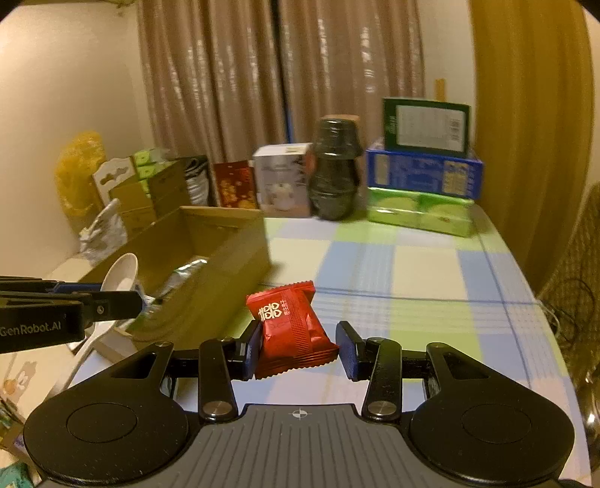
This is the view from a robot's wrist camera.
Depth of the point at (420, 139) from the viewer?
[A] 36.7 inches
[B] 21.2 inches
B
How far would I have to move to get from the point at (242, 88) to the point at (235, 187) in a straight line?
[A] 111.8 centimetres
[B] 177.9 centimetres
A
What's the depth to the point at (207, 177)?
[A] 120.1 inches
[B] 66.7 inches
B
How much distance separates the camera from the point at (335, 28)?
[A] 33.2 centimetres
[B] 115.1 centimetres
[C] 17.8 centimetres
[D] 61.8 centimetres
B
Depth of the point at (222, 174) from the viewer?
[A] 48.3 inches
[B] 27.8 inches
B
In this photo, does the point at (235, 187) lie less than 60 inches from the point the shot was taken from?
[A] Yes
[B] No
A
